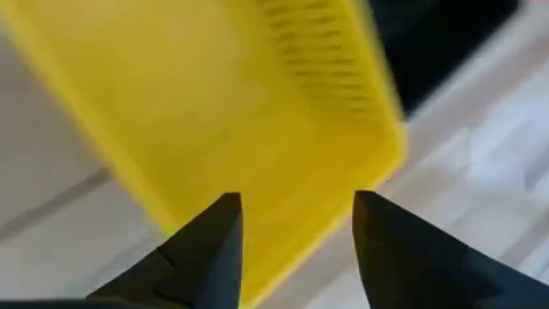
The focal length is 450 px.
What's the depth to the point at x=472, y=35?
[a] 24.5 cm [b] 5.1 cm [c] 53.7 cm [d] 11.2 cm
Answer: [a] 24.5 cm
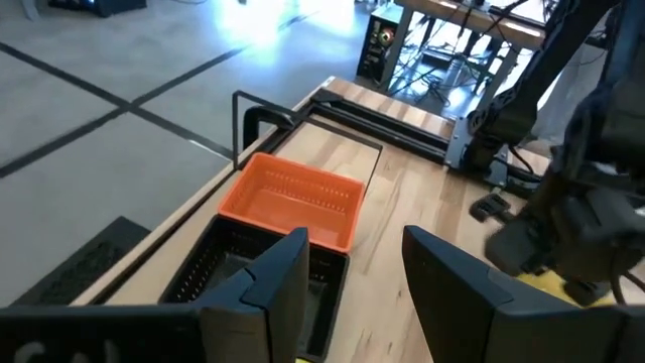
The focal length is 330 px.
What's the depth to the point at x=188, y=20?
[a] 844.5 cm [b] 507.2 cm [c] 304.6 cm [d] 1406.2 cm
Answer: [c] 304.6 cm
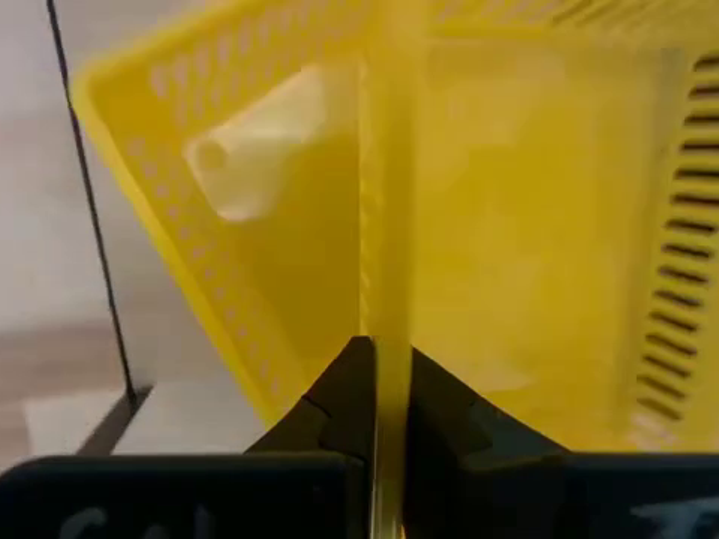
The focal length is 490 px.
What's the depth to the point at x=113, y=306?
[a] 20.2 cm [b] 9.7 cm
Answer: [a] 20.2 cm
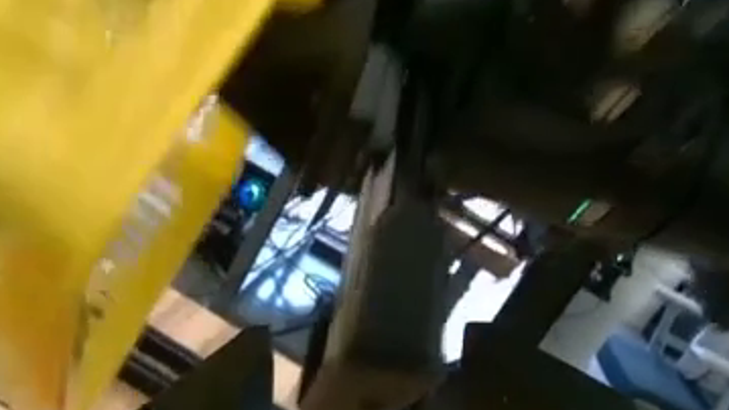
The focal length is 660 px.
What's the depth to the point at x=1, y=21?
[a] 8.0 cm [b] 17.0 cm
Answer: [a] 8.0 cm
